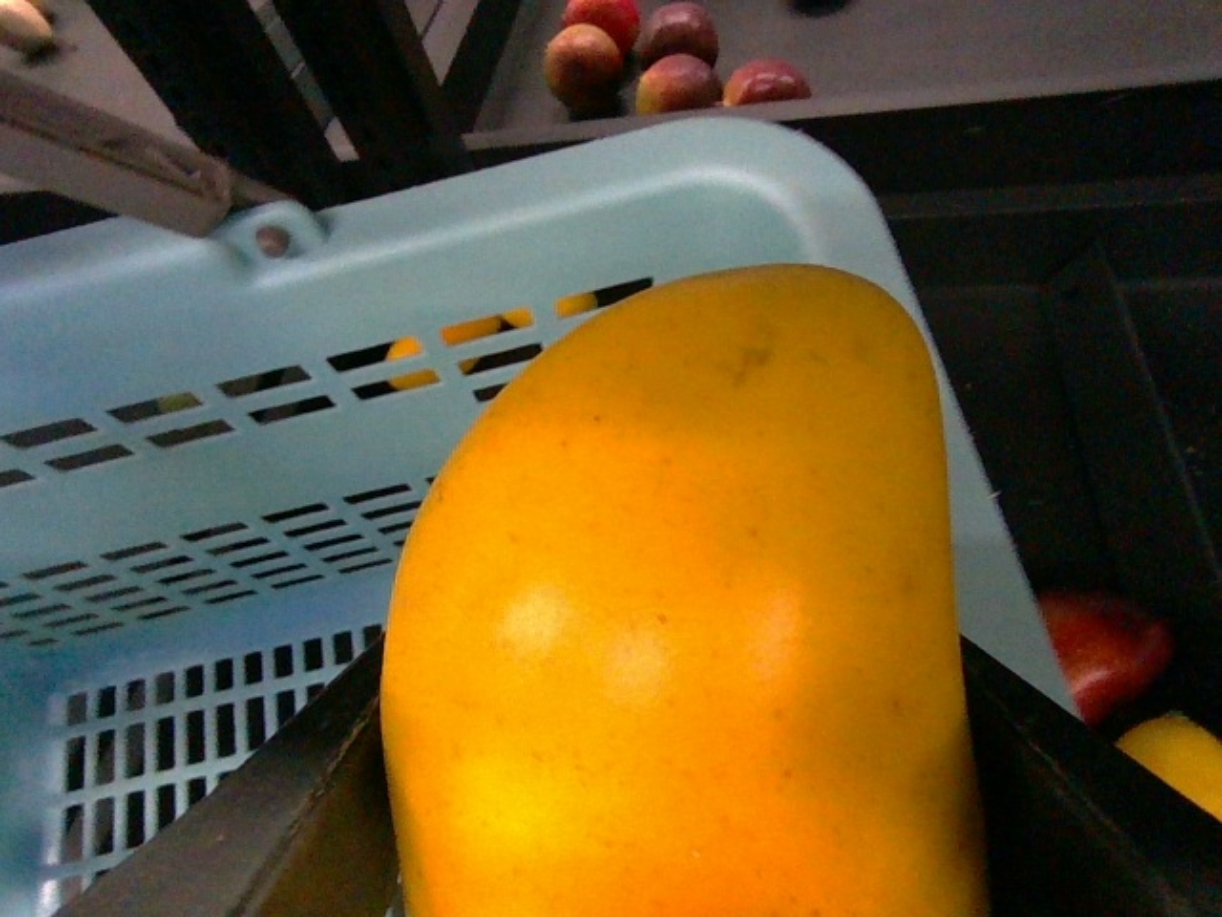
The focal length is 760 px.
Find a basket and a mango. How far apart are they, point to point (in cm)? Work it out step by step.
Basket: pixel (575, 211), depth ≈ 16.2 cm
Mango: pixel (671, 575), depth ≈ 6.4 cm
Difference across the image ≈ 6.5 cm
Depth difference = 16.2 − 6.4 = 9.8 cm
Straight-line distance = √(difference across the image² + depth difference²) = √(6.5² + 9.8²) = 11.8 cm
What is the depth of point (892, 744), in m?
0.07
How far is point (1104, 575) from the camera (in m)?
0.45
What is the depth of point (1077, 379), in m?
0.52
